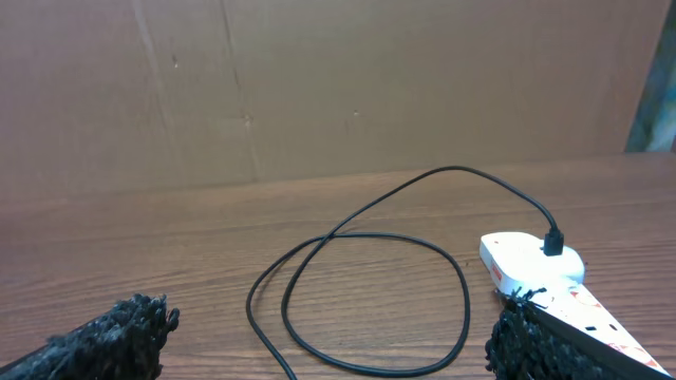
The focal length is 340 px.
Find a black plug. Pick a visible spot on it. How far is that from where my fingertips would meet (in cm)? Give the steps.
Where the fingertips would meet: at (334, 314), depth ≈ 9.5 cm
Black plug: at (552, 247), depth ≈ 29.2 cm
Forward = object depth - fingertip depth = 29.2 - 9.5 = 19.7 cm
Right of the fingertips ≈ 18.7 cm
Down from the fingertips ≈ 1.6 cm
Total distance = √(forward² + right² + down²) = √(19.7² + 18.7² + 1.6²) = 27.2 cm
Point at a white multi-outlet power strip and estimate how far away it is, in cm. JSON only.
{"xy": [524, 270], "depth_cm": 28.9}
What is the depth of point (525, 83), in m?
0.567
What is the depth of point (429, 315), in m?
0.324
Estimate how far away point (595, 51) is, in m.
0.540
